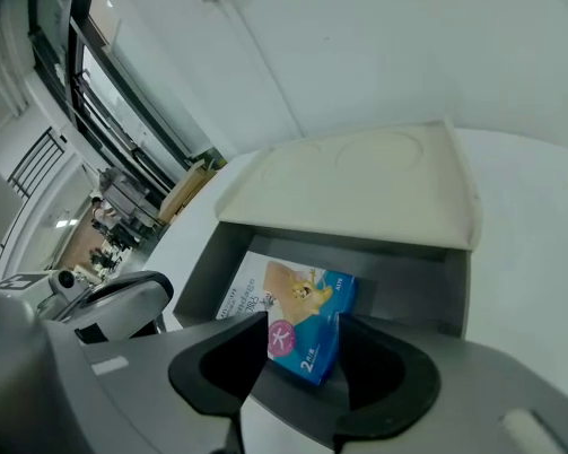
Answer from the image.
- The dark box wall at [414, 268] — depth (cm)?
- 11.7cm.
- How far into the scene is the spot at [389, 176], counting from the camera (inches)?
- 4.5in.
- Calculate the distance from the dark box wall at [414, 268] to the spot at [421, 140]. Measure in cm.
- 11.8cm.
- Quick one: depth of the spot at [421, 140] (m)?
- 0.118m.
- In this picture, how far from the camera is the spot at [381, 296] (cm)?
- 12.1cm.
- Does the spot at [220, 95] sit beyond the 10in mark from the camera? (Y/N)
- Y.
